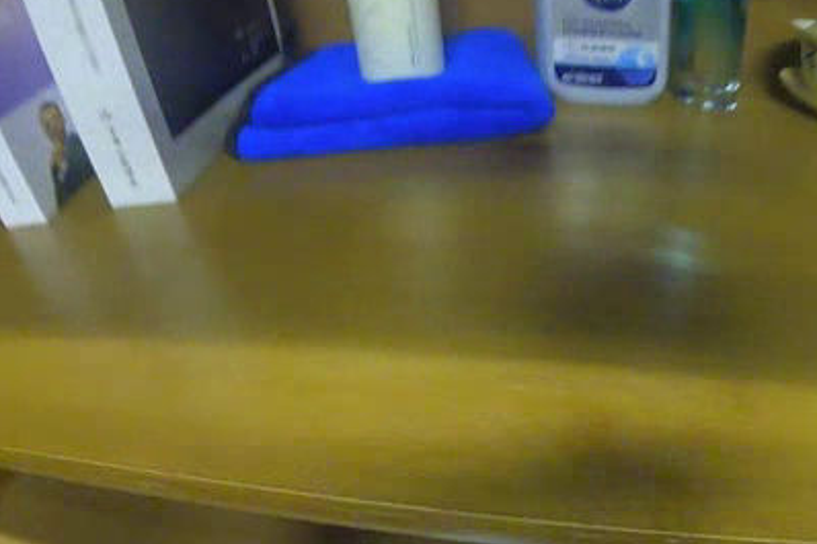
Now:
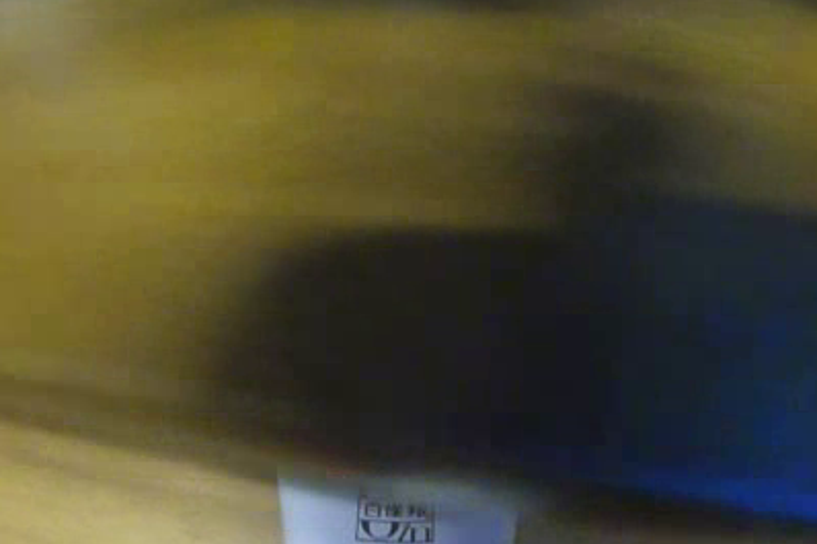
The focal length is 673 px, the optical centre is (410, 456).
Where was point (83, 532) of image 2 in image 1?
out of view
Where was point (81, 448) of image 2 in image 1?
out of view
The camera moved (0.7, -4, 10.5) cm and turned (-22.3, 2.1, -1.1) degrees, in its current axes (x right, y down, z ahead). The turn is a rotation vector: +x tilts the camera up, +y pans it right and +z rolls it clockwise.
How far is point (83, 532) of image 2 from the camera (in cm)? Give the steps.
Same point in image 1: out of view, so can't triangulate
Depth: about 16.9 cm
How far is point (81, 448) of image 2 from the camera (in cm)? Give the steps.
Same point in image 1: out of view, so can't triangulate
Depth: about 17.4 cm
